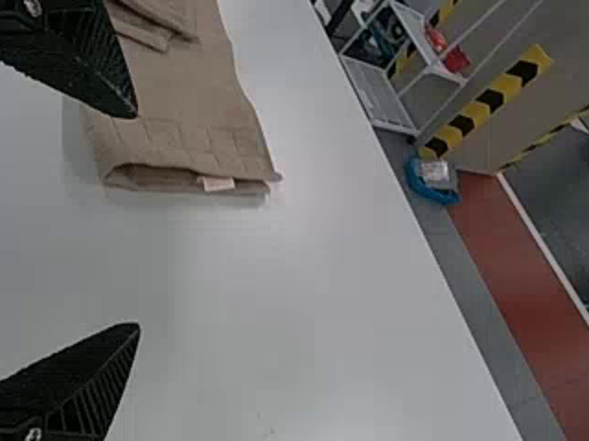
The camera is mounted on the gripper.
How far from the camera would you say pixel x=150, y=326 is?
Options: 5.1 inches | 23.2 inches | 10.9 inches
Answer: 10.9 inches
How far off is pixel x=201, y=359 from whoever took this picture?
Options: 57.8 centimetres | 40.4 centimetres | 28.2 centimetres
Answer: 28.2 centimetres
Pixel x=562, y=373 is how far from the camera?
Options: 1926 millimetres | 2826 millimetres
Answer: 1926 millimetres
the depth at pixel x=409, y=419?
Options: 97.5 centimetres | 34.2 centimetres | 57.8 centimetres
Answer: 34.2 centimetres
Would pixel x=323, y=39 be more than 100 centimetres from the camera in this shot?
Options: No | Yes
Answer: No
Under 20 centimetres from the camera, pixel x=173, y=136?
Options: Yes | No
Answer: No
